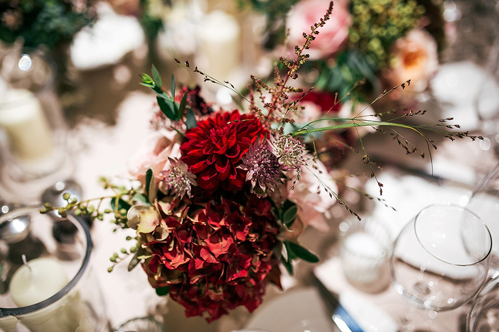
How wide is the votive holder seen at (366, 254) where the fingers would close on it? Use cm. Digits only.
5.5
What's the range from the camera to the votive holder seen at (366, 254)? Use cm. Digits only.
51.6
how wide the wine glass seen at (441, 257) is? Use cm. Digits only.
9.5
Looking at the white pillar candle seen at (219, 44), how wide is it? Use cm. Digits only.
6.4
Report the longest visible dimension of the votive holder seen at (366, 254). Use cm. Digits only.
8.2
What's the camera depth reading for the white pillar candle seen at (219, 44)? Use cm. Digits only.
70.9
